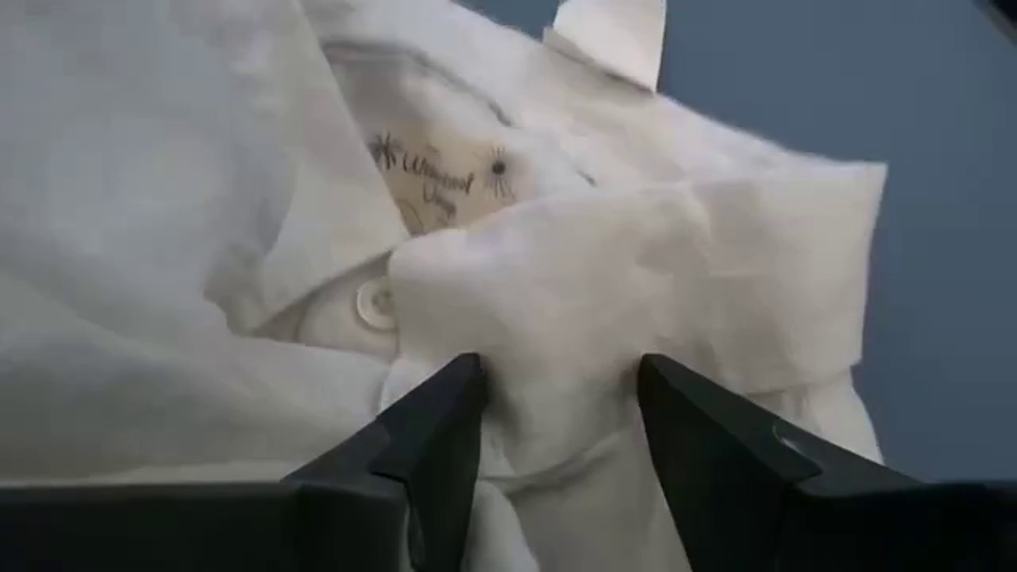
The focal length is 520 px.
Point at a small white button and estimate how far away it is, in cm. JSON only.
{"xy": [375, 309], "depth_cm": 12.3}
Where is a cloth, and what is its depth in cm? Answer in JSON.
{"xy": [337, 191], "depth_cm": 13.1}
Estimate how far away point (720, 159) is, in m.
0.14
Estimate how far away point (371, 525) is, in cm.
4.7
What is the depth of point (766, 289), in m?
0.11
